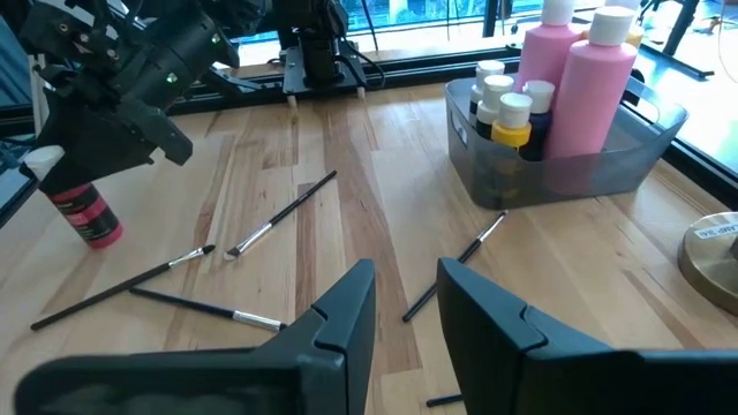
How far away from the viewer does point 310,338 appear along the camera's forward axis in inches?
2.41

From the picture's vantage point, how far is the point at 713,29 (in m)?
2.882

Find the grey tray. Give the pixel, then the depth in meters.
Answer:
(646, 150), 0.336 meters

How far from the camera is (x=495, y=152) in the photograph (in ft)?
1.067

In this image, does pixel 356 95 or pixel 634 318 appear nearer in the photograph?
pixel 634 318

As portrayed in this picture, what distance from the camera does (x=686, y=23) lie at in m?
2.555

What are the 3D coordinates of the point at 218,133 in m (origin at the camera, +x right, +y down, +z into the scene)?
(-0.221, -0.104, 0.520)

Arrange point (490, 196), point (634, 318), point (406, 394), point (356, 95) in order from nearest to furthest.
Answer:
point (406, 394) < point (634, 318) < point (490, 196) < point (356, 95)

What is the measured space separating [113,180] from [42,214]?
0.250 ft

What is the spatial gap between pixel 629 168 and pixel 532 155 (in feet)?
0.293

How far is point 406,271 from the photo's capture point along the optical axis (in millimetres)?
318

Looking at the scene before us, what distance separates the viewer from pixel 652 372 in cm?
3.5

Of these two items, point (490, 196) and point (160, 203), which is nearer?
point (490, 196)

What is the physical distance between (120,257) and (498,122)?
0.371 metres

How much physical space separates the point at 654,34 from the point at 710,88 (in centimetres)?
95.7

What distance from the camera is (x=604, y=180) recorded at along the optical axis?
35.5 cm

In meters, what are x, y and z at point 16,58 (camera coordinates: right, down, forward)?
(-2.180, -0.904, 2.247)

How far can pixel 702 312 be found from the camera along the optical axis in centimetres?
27.1
